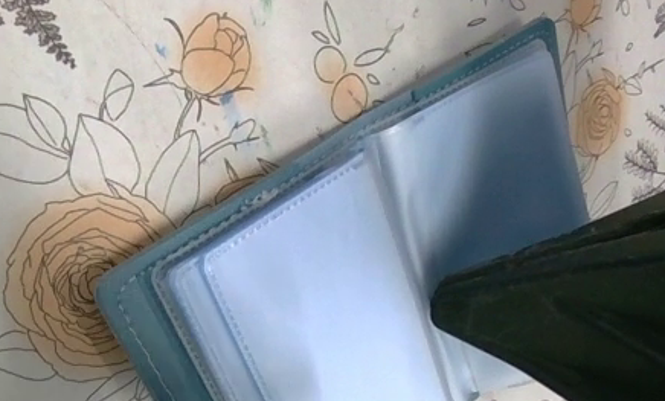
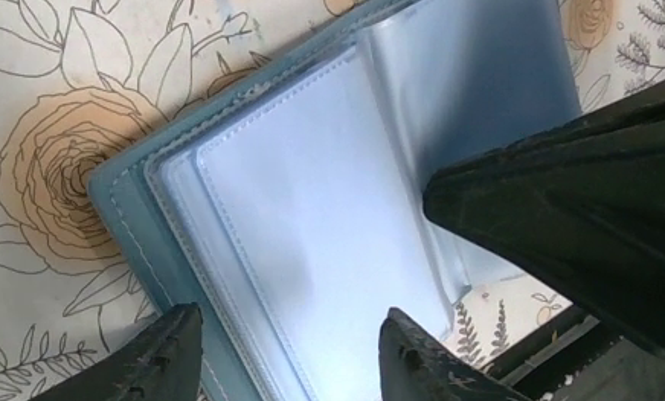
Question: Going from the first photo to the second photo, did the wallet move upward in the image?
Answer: yes

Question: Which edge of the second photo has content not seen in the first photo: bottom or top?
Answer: bottom

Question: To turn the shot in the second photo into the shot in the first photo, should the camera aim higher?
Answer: yes

